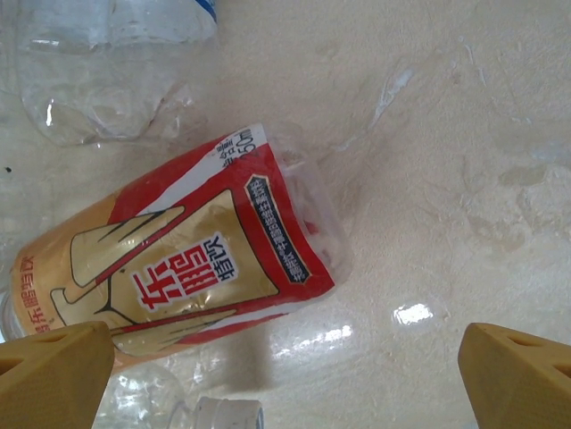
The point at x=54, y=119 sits 10.8 centimetres from the camera.
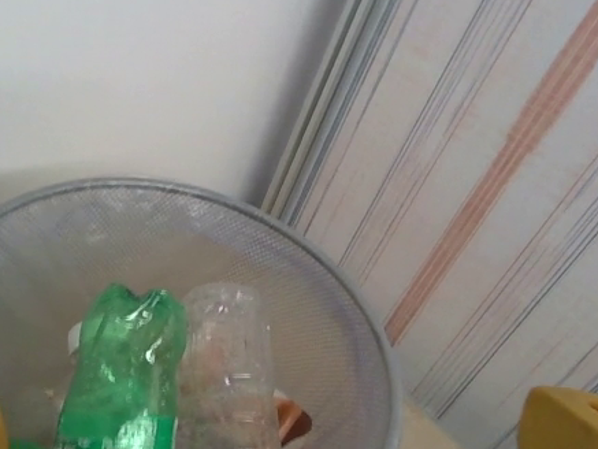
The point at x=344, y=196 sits 78.6 centimetres from the camera.
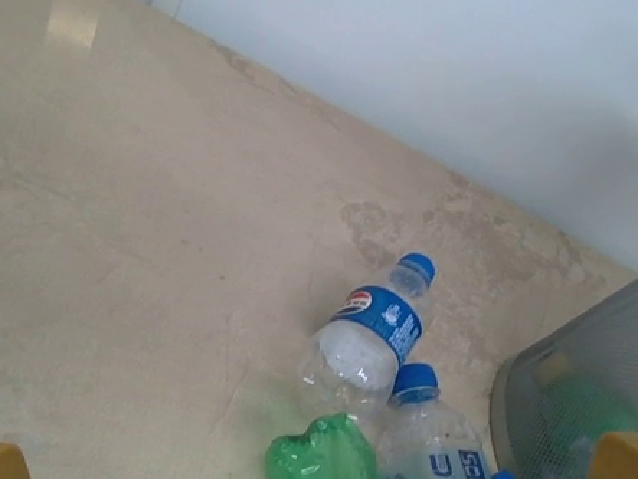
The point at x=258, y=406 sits 34.4 centimetres from the camera.
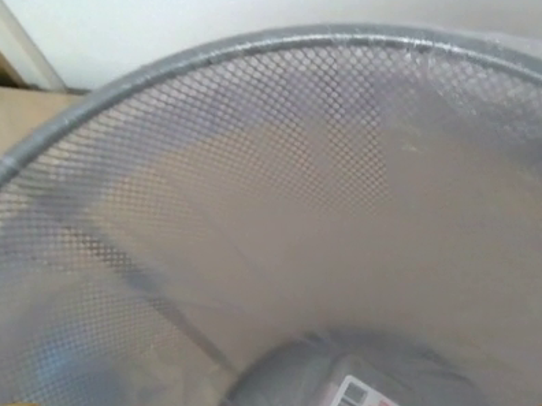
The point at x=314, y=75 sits 20.0 centimetres from the camera.
